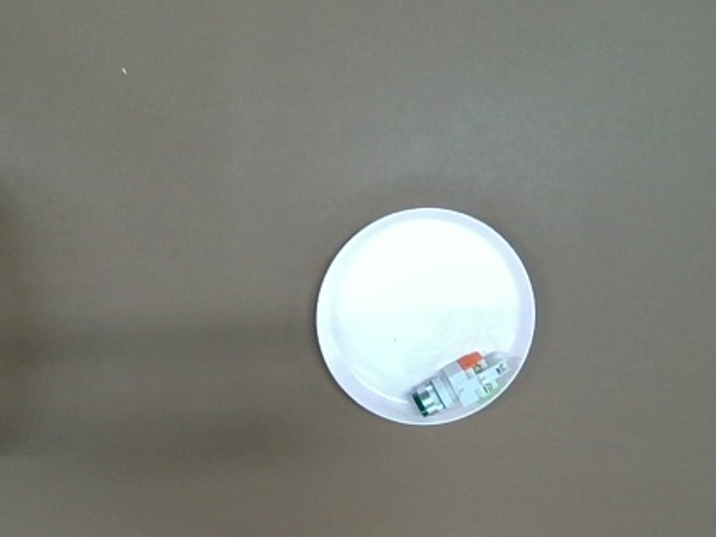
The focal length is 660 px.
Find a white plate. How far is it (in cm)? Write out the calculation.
Position in the image: (427, 288)
Edge pixels: (317, 316), (534, 316)
Apparent span = 534 - 317 = 217 px
True span ≈ 18.3 cm
Distance = focal length × true span / apparent span = 660 × 18.3 / 217 = 55.7 cm
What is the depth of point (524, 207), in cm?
55.5
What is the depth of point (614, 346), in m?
0.577
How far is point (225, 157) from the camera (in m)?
0.549
